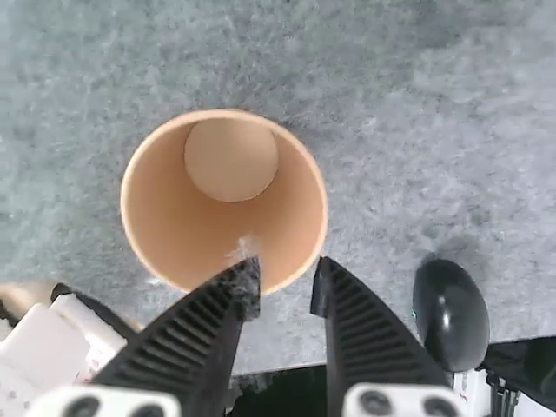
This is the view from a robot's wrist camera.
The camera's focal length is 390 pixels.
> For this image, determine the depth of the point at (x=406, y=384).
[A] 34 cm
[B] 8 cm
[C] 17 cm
[B]
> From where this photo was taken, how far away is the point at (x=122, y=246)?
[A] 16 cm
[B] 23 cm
[B]
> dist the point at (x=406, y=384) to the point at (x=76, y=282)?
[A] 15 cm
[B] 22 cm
[B]
